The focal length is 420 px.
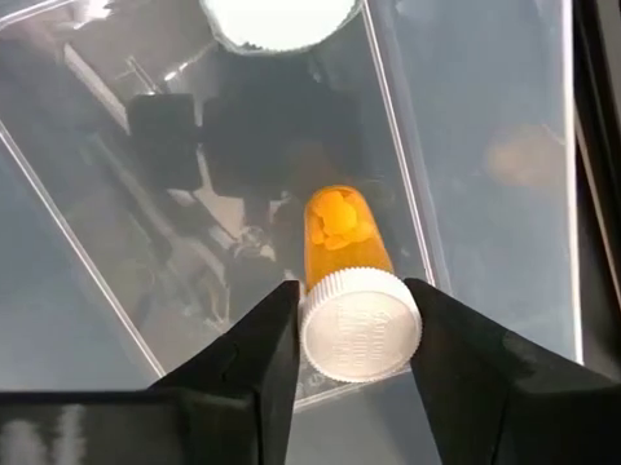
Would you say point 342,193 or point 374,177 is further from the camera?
point 374,177

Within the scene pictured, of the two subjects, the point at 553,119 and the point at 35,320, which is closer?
the point at 553,119

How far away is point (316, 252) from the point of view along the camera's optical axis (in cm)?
10.7

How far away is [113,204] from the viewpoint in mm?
141

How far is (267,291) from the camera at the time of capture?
160 mm

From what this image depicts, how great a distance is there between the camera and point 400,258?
15.8 cm

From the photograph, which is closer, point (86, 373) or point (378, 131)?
point (378, 131)

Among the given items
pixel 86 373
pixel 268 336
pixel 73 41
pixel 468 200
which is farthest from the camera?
pixel 86 373

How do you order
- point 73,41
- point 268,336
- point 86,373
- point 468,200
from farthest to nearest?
1. point 86,373
2. point 468,200
3. point 73,41
4. point 268,336

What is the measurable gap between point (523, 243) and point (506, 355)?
107mm

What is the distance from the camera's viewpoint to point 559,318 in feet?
0.572

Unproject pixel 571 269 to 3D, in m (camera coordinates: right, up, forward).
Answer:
(0.104, -0.015, 0.164)

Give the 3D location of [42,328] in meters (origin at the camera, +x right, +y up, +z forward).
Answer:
(-0.102, -0.037, 0.161)

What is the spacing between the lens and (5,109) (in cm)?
12.7

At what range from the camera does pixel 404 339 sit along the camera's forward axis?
86mm

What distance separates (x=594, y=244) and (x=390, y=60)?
10.9cm

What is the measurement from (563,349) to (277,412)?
0.160 meters

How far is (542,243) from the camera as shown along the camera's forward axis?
0.159 metres

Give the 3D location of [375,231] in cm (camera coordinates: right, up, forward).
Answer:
(1.8, 0.0, 11.5)

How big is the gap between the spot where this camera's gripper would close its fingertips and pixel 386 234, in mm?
50

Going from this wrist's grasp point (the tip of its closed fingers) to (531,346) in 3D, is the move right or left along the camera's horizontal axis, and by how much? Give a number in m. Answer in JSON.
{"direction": "right", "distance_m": 0.023}

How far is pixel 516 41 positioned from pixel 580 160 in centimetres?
4.9

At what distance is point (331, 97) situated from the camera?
13.2cm

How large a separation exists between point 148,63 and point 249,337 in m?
0.093

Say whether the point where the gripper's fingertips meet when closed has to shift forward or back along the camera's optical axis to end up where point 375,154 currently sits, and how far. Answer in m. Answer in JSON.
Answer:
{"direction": "forward", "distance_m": 0.031}

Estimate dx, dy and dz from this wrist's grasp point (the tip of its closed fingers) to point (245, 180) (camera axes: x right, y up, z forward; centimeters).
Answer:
(-3.5, 3.5, 3.2)
